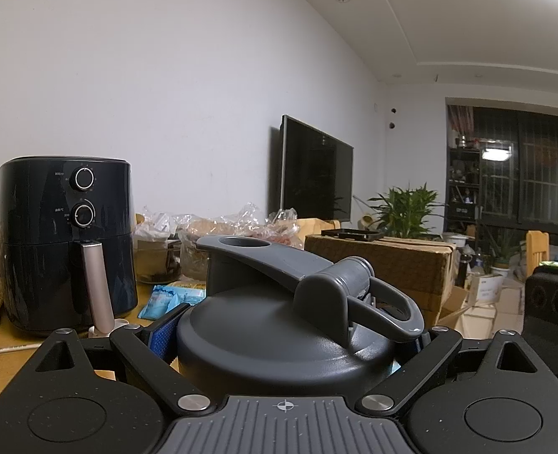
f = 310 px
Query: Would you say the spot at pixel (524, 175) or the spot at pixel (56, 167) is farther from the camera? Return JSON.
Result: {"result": "spot at pixel (524, 175)"}
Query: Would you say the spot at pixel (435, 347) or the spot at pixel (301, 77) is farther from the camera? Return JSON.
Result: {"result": "spot at pixel (301, 77)"}
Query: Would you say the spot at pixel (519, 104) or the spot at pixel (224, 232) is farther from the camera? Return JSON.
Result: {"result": "spot at pixel (519, 104)"}
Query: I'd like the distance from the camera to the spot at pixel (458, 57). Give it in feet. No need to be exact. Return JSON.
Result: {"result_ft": 7}
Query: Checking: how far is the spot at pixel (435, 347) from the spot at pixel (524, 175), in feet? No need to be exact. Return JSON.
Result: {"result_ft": 12}
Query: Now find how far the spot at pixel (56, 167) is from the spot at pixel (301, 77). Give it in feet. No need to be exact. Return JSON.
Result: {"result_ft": 6}
